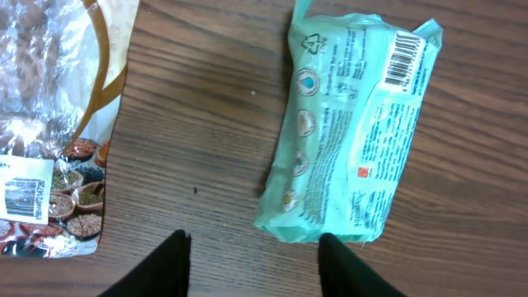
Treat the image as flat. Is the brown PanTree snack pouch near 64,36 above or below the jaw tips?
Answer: above
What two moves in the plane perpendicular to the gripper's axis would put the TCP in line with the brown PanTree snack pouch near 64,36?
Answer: 9.4 cm to the left; 6.7 cm up
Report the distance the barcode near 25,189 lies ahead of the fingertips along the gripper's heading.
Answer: 4.0 cm
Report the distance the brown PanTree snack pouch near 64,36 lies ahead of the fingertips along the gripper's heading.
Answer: 6.4 cm
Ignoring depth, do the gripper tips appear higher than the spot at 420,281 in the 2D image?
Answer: yes
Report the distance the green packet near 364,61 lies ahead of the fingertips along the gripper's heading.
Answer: 5.6 cm
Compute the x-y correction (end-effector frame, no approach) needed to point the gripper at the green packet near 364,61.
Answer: 4.7 cm to the right; 5.6 cm up
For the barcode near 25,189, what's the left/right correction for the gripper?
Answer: 12.0 cm to the left
